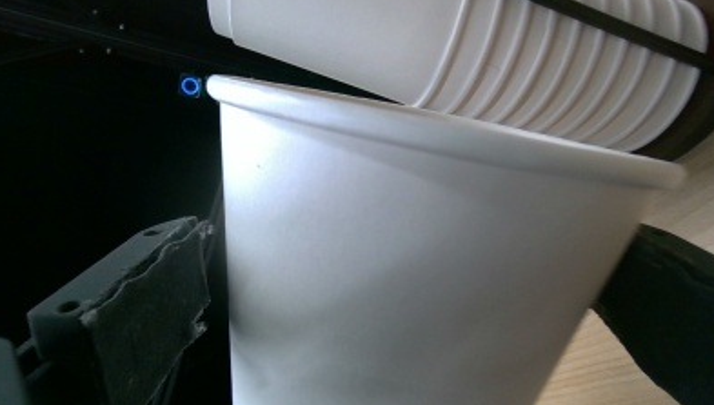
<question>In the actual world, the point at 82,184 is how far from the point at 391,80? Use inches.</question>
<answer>about 55.7 inches</answer>
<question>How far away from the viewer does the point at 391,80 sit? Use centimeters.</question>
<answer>about 19.3 centimeters</answer>
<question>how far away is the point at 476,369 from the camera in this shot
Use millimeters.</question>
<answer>about 64 millimeters</answer>
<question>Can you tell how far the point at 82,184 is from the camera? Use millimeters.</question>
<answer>about 1281 millimeters</answer>
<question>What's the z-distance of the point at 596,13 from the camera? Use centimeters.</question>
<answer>about 16.8 centimeters</answer>
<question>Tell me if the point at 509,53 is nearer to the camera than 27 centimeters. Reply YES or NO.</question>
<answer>YES</answer>
